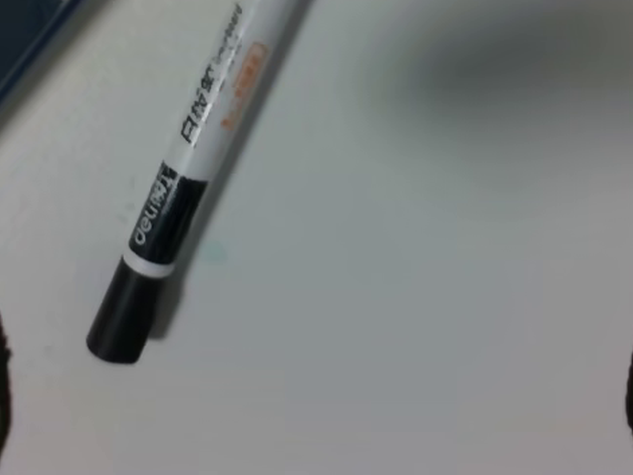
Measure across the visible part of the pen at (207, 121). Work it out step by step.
Physical size: about 1.4 cm
Endpoints: (187, 113), (236, 134)
Apparent size = sqrt((236 - 187)^2 + (134 - 113)^2) = 53 px
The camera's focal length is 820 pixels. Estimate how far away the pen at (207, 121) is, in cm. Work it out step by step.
Distance = focal length * physical size / apparent size = 820 * 1.4 / 53 = 21.7 cm
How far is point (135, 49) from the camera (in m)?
0.221
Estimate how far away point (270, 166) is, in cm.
23.1
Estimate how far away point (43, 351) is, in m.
0.255
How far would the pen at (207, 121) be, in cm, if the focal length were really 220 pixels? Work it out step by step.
Distance = focal length * physical size / apparent size = 220 * 1.4 / 53 = 5.8 cm
